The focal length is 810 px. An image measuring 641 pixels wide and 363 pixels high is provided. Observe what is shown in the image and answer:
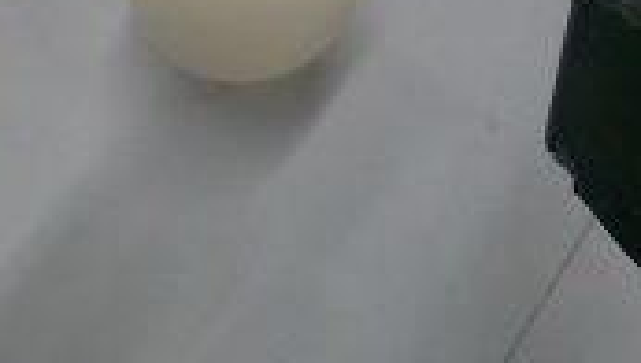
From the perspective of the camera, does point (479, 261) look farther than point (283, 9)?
Yes

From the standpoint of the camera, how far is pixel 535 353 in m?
0.14

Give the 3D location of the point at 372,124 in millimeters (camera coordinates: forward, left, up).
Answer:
(150, -9, 11)

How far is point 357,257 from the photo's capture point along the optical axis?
0.14m

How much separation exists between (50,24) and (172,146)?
33 mm

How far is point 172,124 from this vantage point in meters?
0.14

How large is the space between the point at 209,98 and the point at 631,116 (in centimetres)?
7.3

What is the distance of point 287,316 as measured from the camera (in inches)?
5.37

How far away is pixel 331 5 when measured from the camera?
126 millimetres

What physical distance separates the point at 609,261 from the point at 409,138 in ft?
0.13

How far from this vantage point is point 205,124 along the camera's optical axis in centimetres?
14.3

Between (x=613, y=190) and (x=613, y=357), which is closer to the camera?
(x=613, y=190)

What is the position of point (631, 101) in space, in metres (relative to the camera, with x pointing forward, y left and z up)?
(0.099, -0.036, 0.010)

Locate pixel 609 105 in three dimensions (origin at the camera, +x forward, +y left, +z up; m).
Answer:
(0.104, -0.035, 0.010)

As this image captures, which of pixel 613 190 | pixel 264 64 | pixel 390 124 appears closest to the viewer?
pixel 613 190

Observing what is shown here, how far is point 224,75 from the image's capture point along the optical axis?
0.13 meters

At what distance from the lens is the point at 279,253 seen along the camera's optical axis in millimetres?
139

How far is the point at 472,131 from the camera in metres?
0.15

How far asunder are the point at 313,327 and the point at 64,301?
0.134ft

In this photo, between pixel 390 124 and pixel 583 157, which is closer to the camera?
pixel 583 157

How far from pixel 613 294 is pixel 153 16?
9.3cm

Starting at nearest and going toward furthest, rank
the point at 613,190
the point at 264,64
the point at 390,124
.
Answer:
the point at 613,190 < the point at 264,64 < the point at 390,124

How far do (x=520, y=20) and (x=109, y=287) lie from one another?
0.10 metres
